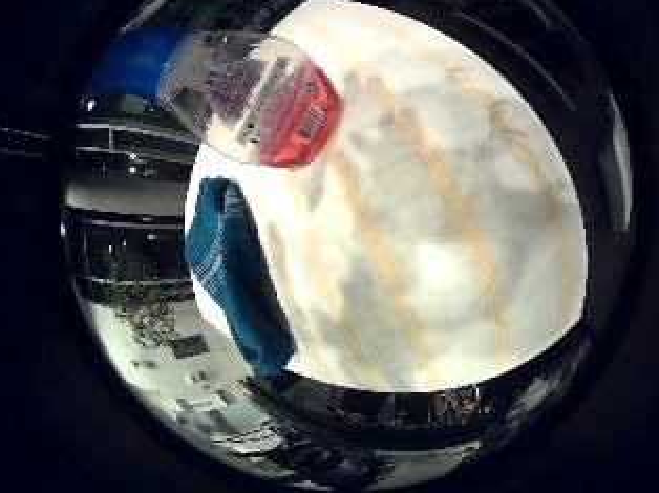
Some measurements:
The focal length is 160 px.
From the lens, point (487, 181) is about 0.07 m away.
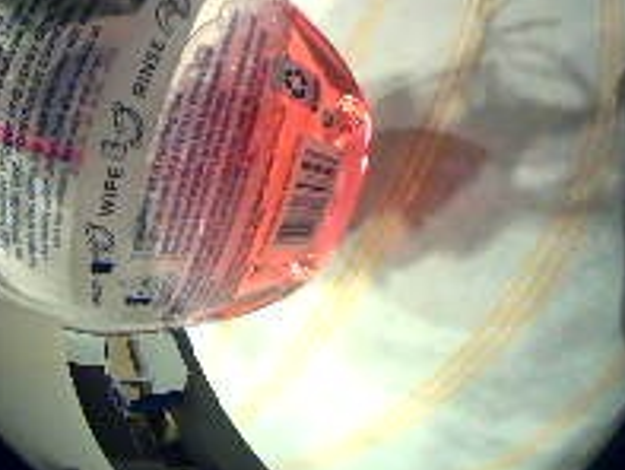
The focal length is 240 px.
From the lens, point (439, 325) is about 0.10 m away.
